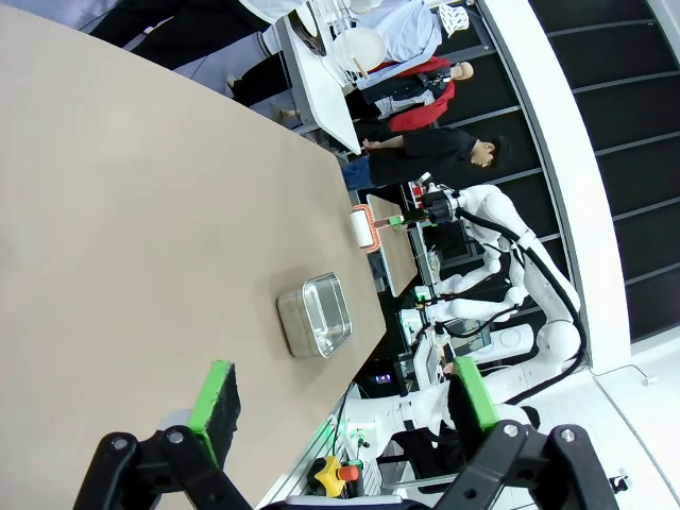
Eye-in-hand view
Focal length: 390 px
The z-distance from the camera to pixel [131, 64] is 0.397 m.
The table seen at [128, 213] sits 0.359 m from the camera.
The distance from the camera to pixel [639, 380] is 3.075 m.
Pixel [214, 407] appears at a camera distance of 0.121 m.
The camera's distance to pixel [622, 315] comes out to 3.486 m.
In this image, the depth of pixel [404, 483] is roughly 1.228 m.
The camera's distance to pixel [69, 57] comes out to 0.299 m.
The photo places pixel [436, 149] at a depth of 2.250 m.
